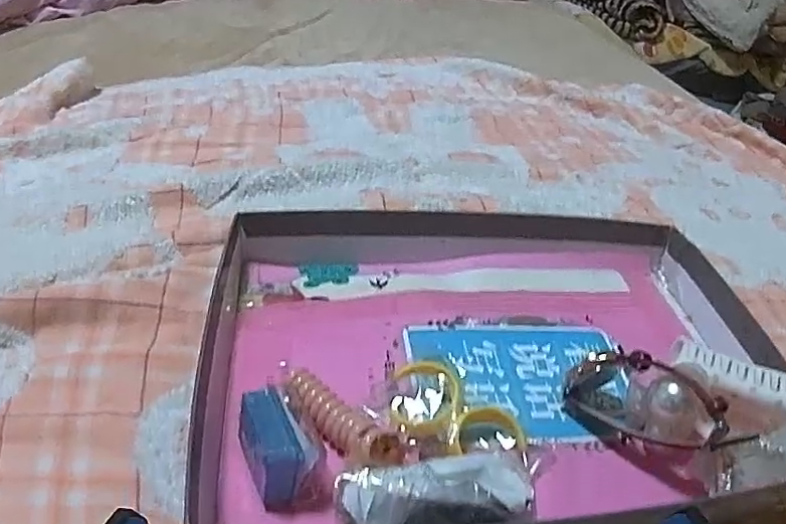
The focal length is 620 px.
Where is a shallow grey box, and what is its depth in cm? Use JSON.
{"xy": [746, 503], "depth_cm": 23.8}
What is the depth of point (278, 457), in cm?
23.9
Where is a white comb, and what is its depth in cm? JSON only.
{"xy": [736, 382], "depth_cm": 28.5}
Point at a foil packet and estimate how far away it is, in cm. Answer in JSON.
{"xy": [434, 493], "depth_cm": 22.9}
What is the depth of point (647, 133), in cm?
67.3
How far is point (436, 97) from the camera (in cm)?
68.0
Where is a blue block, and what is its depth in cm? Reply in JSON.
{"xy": [280, 448], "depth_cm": 24.1}
